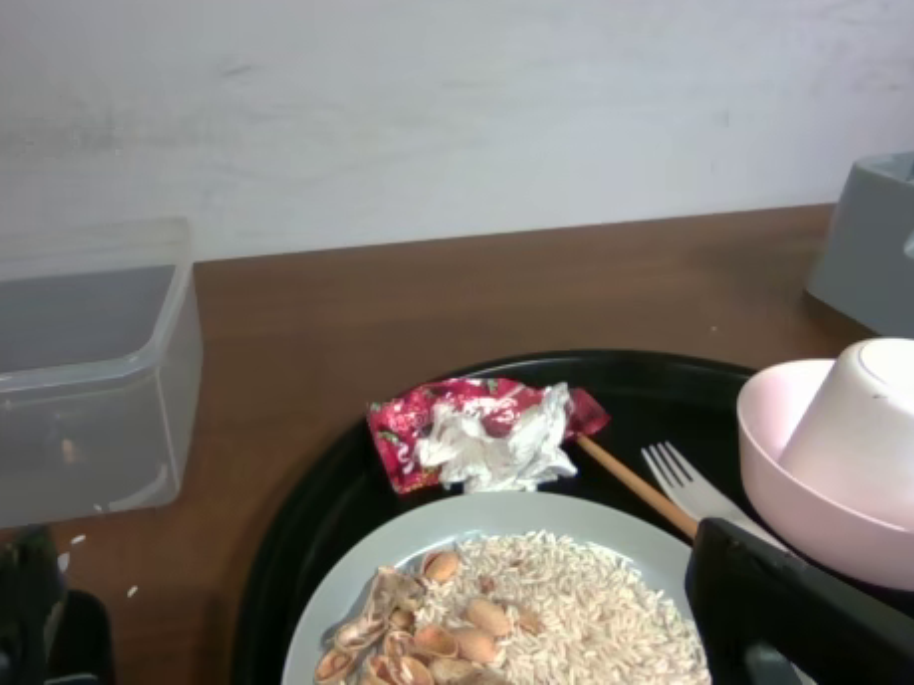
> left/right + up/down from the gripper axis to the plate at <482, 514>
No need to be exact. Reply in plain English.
In the end effector's frame, pointing the fingers straight at the plate at <482, 514> calls for a shift of 5 cm right and 14 cm down.
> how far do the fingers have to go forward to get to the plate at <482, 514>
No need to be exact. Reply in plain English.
Measured along the approach axis, the fingertips are short of the plate at <482, 514> by 16 cm.
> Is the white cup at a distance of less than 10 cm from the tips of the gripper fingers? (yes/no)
No
